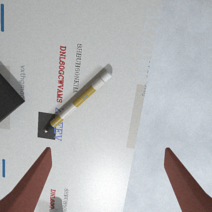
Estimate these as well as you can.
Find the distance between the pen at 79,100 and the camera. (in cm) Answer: Approximately 29.3 centimetres.
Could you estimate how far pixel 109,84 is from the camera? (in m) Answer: Looks like 0.295 metres.
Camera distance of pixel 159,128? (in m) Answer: Roughly 0.309 metres.
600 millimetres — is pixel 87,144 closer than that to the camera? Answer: Yes
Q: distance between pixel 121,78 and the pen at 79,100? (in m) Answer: I get 0.065 metres.
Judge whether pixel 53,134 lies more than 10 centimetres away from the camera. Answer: Yes
